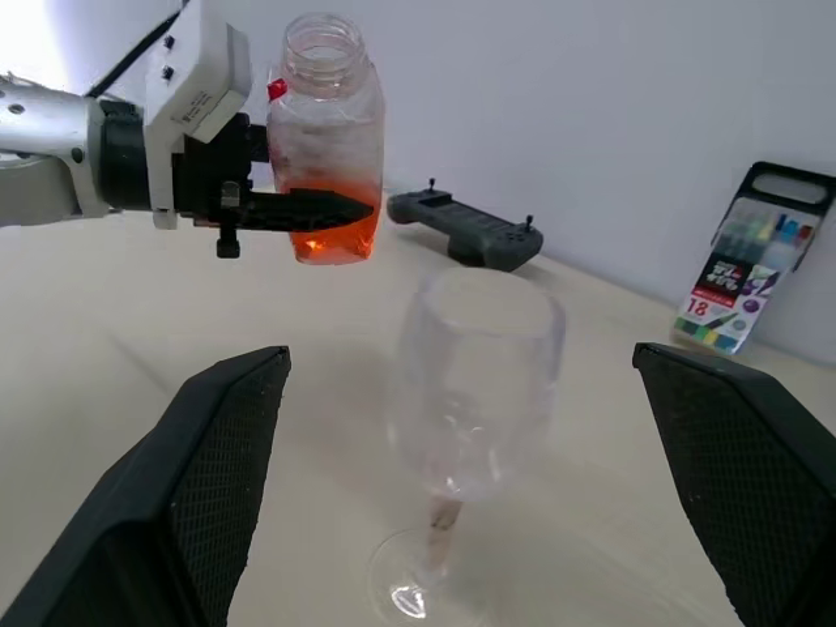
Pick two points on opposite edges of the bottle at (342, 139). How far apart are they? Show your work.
Physical size ≈ 6.4 cm
Opposite edges: (268, 139), (383, 139)
Apparent size = 383 − 268 = 115 px
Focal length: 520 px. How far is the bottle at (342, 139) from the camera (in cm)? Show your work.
Distance = focal length × physical size ÷ apparent size = 520 × 6.4 ÷ 115 = 28.9 cm
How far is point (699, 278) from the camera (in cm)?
52.1
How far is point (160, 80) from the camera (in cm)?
23.4
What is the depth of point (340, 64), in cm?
25.6
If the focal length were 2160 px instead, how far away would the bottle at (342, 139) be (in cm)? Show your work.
Distance = focal length × physical size ÷ apparent size = 2160 × 6.4 ÷ 115 = 120.2 cm
